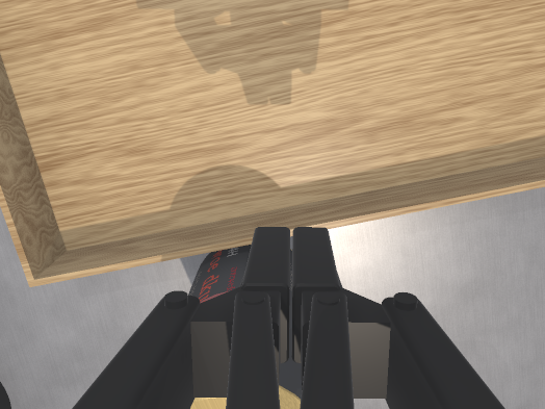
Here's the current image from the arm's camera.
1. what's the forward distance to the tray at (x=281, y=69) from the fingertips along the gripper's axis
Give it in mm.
about 114 millimetres
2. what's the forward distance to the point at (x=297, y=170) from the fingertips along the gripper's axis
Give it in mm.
about 115 millimetres
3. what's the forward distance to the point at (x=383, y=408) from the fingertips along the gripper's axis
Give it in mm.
about 122 millimetres
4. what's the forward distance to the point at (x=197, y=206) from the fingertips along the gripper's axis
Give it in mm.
about 114 millimetres
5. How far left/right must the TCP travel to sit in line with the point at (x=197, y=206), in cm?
5.2 centimetres left
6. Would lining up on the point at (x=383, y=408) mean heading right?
yes
